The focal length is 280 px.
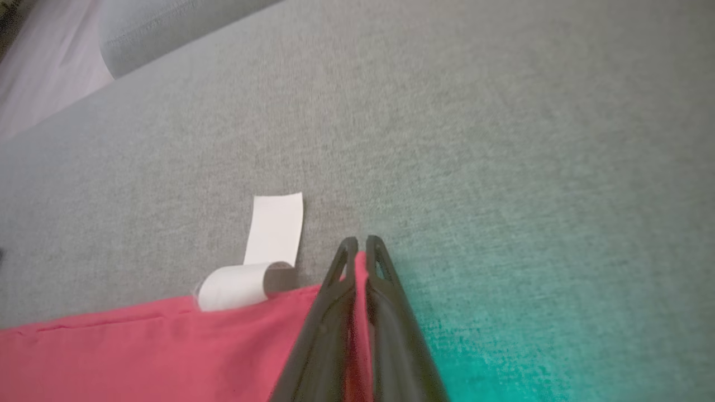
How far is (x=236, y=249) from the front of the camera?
0.126 metres

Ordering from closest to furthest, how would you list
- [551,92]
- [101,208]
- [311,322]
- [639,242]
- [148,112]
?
[311,322] < [639,242] < [551,92] < [101,208] < [148,112]

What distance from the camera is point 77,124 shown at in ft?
0.717

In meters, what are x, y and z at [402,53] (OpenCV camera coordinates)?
(0.024, -0.091, 0.146)

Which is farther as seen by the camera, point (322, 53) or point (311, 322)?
point (322, 53)

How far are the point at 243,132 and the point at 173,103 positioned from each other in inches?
3.04

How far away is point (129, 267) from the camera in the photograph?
0.452 ft

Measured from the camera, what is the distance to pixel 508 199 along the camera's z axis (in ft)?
0.346

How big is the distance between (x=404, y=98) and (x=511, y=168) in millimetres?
61

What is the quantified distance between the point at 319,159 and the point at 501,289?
9.5 centimetres

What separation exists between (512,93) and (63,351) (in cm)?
24.3

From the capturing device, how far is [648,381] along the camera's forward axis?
78mm

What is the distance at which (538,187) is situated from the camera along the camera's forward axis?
0.342ft

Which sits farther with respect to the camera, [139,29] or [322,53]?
[139,29]

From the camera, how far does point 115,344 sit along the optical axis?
11.9 cm

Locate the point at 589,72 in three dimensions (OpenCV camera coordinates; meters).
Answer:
(0.102, -0.066, 0.117)

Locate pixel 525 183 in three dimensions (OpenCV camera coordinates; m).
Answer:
(0.065, -0.015, 0.106)

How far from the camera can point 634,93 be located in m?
0.109

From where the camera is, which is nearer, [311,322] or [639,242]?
[311,322]

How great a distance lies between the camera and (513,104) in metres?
0.119

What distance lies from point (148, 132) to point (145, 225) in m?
0.073

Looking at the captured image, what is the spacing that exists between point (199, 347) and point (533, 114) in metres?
0.167

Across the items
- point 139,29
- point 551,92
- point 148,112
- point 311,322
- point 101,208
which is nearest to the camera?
point 311,322
